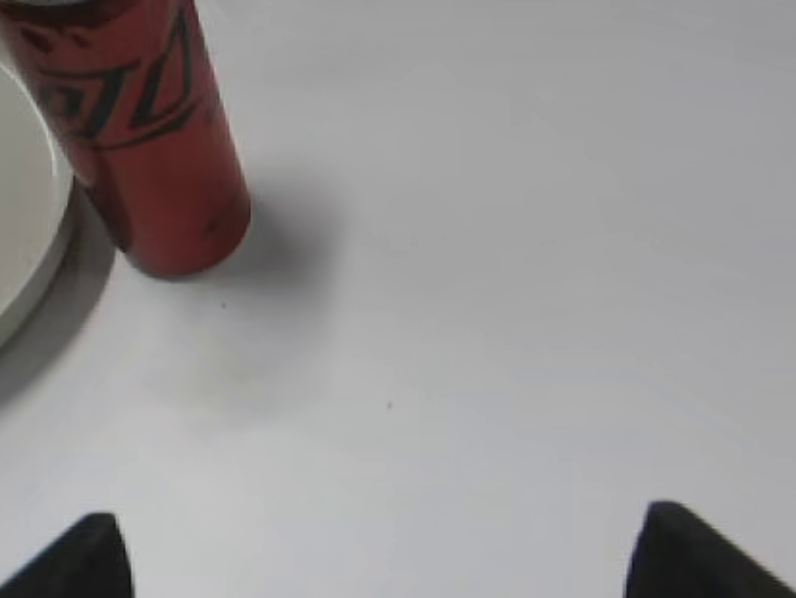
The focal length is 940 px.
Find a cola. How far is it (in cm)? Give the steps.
Position in the image: (126, 112)
Edge pixels: (49, 126), (215, 80)
Size in pixels = sqrt((215 - 49)**2 + (126 - 80)**2) = 172 px
Actual size ~ 5.4 cm
Distance from the camera = focal length * actual size / size in pixels = 940 * 5.4 / 172 = 29.5 cm
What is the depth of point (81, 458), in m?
0.344
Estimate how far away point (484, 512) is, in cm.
33.0
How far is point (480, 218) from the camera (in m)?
0.376
